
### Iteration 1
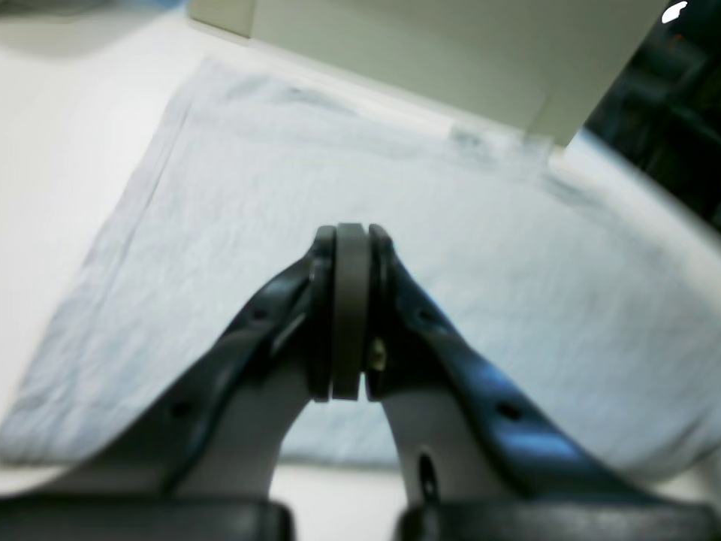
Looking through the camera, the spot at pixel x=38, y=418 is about 7.2 inches away.

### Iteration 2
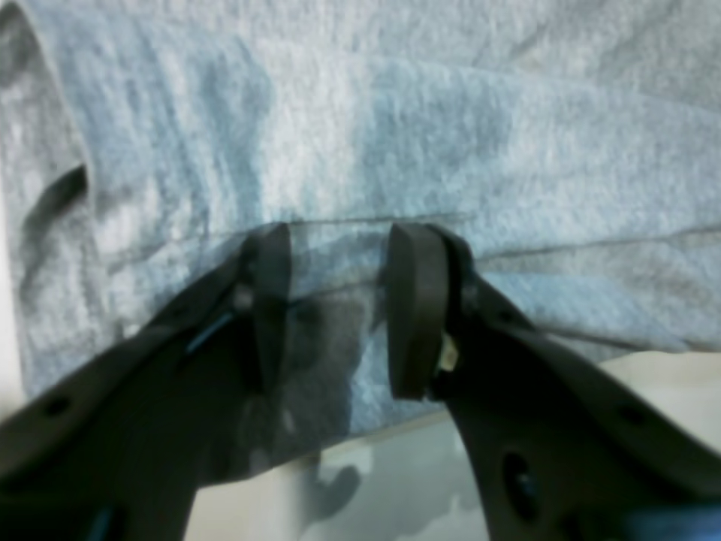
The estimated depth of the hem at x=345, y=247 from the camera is 4.7 inches.
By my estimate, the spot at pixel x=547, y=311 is 5.4 inches from the camera.
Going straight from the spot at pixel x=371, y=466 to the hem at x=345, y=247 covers 3.2 inches.

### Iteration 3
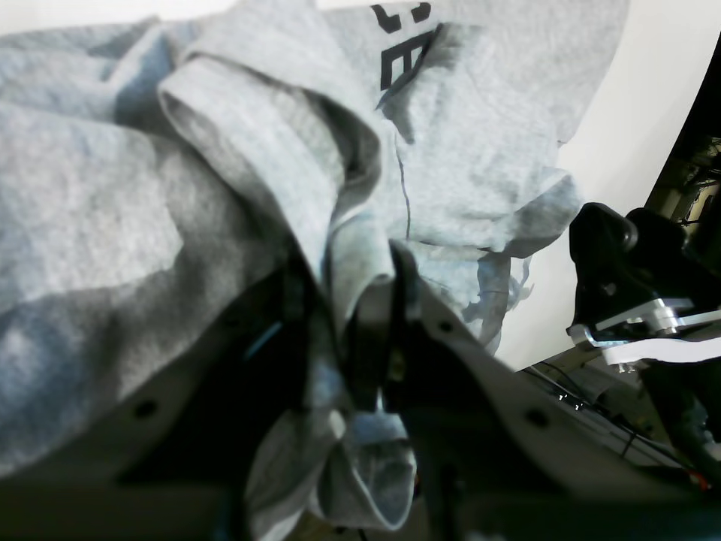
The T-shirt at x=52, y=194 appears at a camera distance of 3.9 inches.
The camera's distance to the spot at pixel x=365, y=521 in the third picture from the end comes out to 8.0 inches.
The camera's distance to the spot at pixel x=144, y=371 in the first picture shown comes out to 8.4 inches.
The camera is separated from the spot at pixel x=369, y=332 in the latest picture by 3.8 inches.
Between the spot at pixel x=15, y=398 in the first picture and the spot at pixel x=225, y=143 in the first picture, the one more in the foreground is the spot at pixel x=15, y=398 in the first picture.
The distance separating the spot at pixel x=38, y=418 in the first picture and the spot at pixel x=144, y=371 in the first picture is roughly 1.9 inches.
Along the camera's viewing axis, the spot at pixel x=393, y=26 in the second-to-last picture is 5.2 inches out.
